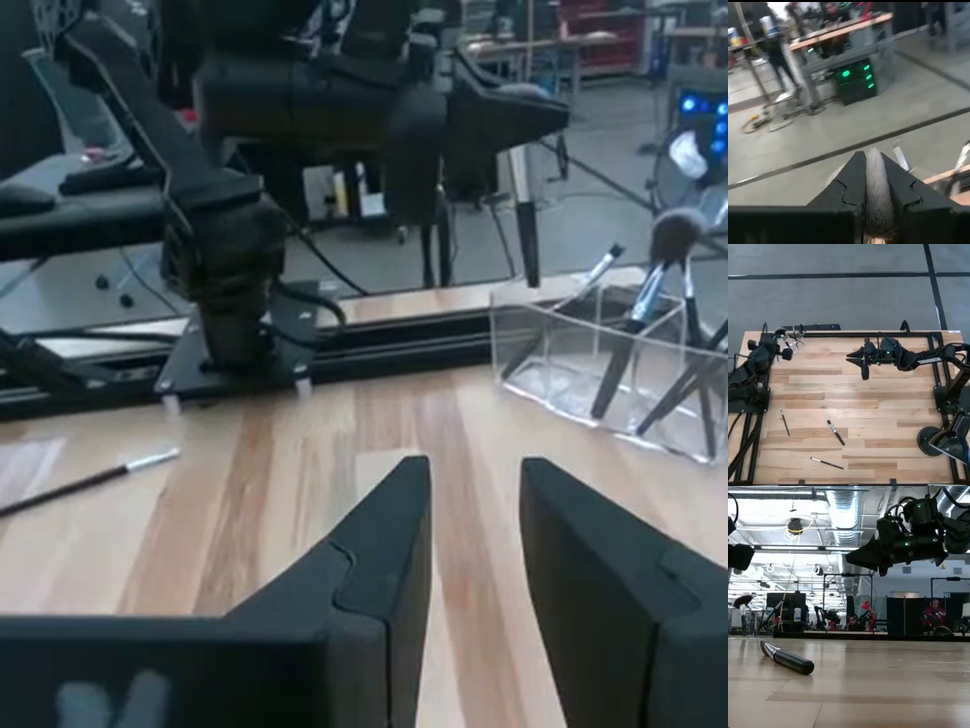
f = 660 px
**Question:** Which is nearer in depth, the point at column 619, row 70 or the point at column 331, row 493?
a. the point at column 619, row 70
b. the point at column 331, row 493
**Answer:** b

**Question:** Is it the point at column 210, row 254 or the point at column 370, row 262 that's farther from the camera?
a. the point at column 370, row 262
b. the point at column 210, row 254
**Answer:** a

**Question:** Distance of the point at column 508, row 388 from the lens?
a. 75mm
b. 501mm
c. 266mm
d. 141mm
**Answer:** b

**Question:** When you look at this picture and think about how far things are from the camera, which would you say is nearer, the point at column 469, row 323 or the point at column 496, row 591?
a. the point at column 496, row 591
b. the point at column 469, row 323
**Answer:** a

